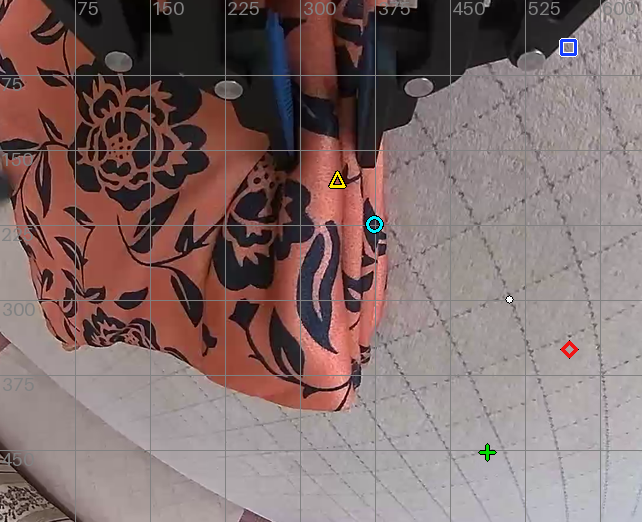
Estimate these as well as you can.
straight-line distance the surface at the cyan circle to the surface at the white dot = 3.6 inches.
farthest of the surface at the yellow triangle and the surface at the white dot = The surface at the white dot.
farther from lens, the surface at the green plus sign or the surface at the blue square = The surface at the green plus sign.
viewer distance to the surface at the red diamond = 6.9 inches.
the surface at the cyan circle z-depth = 5.5 inches.
